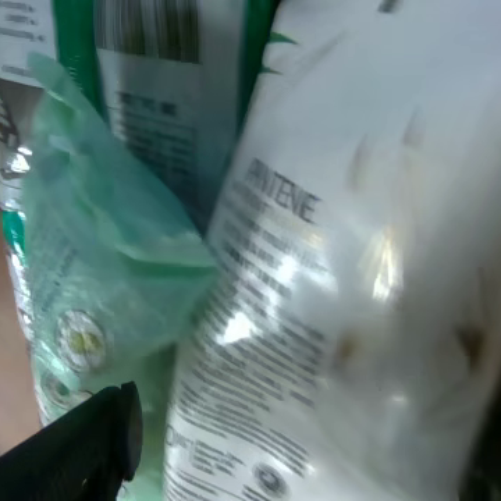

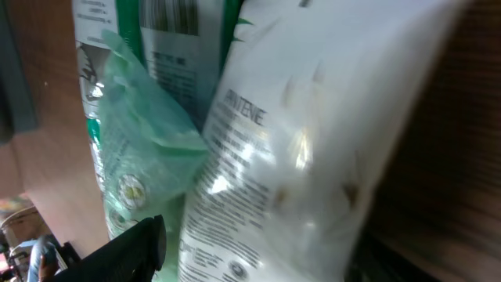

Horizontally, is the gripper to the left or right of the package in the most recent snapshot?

Left

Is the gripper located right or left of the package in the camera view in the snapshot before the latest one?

Left

